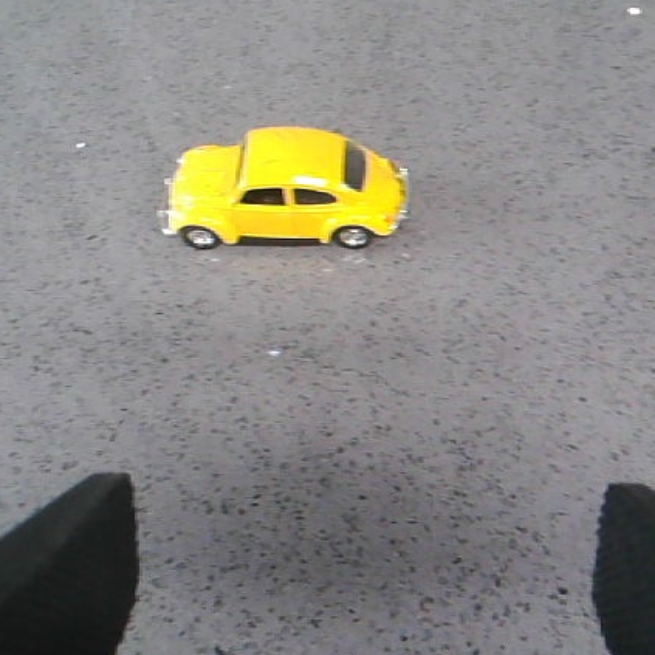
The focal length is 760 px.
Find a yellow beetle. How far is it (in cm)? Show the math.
Position in the image: (293, 181)
Edges: (168, 188), (408, 188)
Size in the image = 408 - 168 = 240 px
True size ≈ 10.6 cm
Distance = focal length · true size / size in the image = 760 · 10.6 / 240 = 33.6 cm
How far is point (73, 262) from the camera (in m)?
0.34
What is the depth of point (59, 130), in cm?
38.6
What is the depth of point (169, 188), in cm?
36.4
